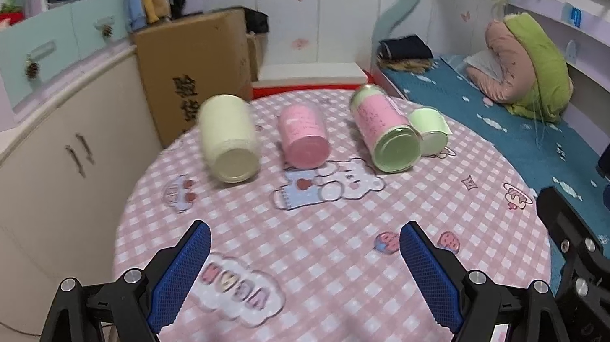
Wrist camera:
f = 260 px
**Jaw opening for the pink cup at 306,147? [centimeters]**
5.6

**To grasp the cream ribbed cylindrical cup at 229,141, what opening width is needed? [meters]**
0.068

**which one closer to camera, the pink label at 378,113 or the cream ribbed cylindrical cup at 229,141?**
cream ribbed cylindrical cup

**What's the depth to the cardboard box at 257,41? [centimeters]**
135.3

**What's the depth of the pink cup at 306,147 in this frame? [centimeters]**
31.0

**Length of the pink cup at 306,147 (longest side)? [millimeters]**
89

